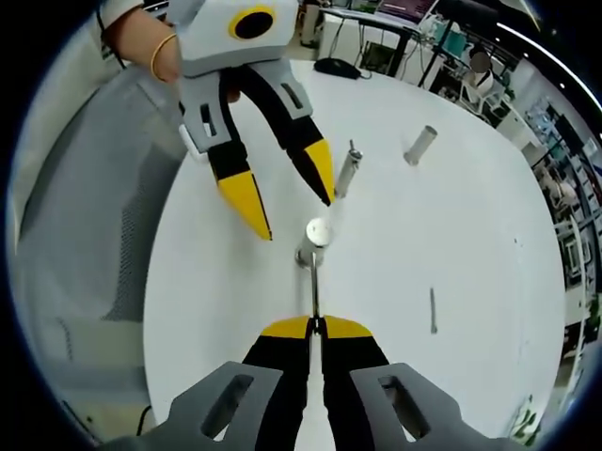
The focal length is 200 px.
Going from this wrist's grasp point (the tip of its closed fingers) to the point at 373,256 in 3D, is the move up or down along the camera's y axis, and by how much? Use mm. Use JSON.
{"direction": "up", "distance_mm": 35}

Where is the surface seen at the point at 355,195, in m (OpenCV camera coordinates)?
(0.050, -0.038, 0.220)

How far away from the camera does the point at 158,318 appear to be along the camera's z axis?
0.460ft

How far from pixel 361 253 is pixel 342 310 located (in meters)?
0.060

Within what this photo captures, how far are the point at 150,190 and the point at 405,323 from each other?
13.75 inches

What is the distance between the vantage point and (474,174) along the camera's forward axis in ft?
0.930

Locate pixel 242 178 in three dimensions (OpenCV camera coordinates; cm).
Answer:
(-4.0, -3.0, 11.0)

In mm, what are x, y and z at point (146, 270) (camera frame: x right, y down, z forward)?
(-222, 55, 198)

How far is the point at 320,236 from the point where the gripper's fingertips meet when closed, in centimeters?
5.7

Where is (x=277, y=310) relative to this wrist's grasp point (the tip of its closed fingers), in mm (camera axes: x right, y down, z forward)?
(-34, 9, 37)

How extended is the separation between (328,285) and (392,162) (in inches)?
7.49

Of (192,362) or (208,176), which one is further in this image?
(208,176)

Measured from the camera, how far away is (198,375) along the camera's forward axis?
0.126 m

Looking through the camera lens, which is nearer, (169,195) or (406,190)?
(169,195)

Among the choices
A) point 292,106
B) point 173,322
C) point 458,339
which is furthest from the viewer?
point 458,339

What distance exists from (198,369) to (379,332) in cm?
17.5

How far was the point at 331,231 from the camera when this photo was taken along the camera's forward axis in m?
0.128

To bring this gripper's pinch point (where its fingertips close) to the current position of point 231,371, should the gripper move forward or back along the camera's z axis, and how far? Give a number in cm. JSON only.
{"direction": "back", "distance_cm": 7.6}

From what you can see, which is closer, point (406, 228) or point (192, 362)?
point (192, 362)

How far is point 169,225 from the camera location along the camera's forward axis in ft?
0.589

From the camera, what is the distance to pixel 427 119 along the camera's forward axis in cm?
33.1

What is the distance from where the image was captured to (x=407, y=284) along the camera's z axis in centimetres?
18.5

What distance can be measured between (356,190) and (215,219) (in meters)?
0.158

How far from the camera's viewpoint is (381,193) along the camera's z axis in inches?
8.92

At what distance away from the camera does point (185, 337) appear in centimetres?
13.9

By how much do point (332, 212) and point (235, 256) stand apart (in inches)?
4.20

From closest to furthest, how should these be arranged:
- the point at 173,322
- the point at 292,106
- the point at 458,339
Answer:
the point at 292,106 < the point at 173,322 < the point at 458,339
